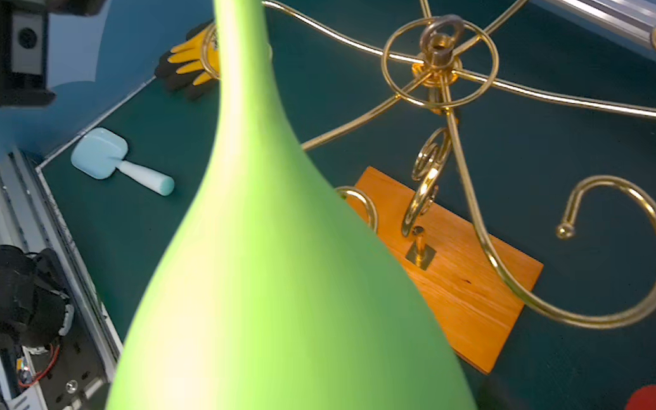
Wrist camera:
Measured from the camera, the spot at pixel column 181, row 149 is 62.8 centimeters away.
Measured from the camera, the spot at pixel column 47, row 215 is 62.0 centimeters away.
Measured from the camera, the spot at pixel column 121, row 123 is 67.3 centimeters away.
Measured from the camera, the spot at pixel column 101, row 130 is 65.3 centimeters away.
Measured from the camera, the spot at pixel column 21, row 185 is 65.4 centimeters away.
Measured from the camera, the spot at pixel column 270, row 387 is 6.4 centimeters away.
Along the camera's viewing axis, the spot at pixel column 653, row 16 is 50.5 centimeters out.
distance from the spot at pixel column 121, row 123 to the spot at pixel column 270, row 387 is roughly 71.3 centimeters
